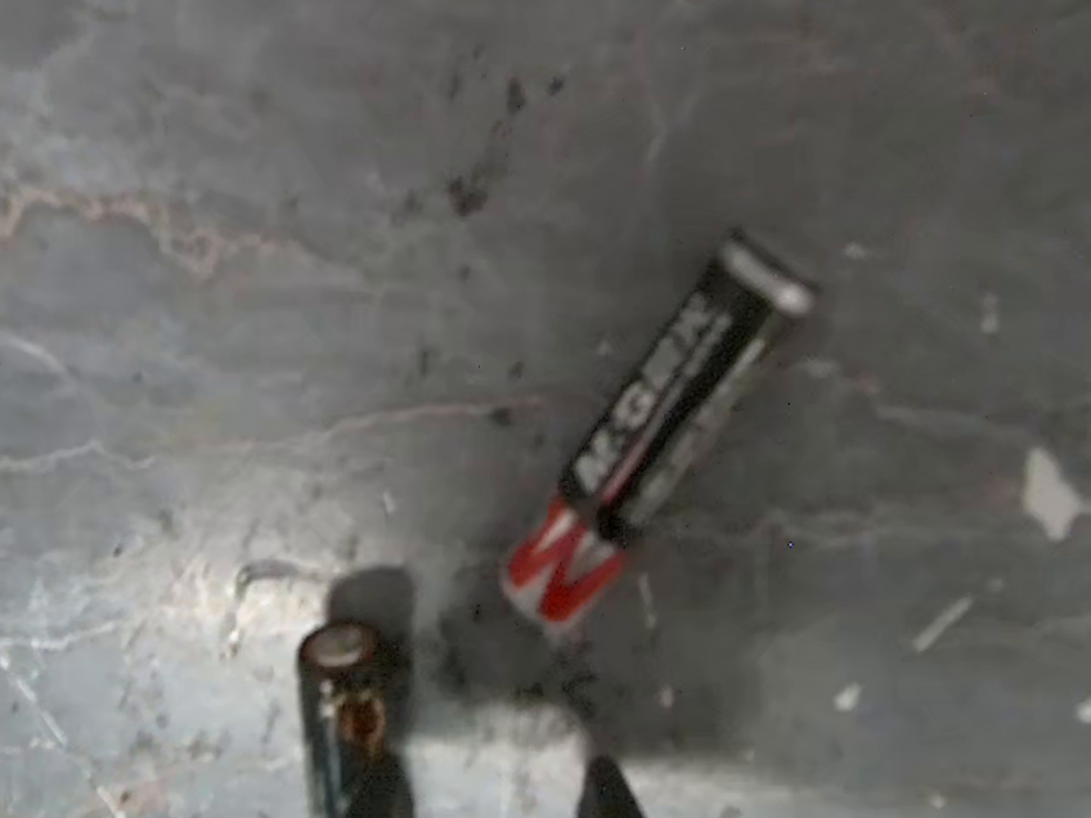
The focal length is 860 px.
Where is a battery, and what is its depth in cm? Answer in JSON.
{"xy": [690, 383], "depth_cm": 8.2}
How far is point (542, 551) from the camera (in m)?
0.089
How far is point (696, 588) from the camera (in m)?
0.097
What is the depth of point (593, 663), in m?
0.100
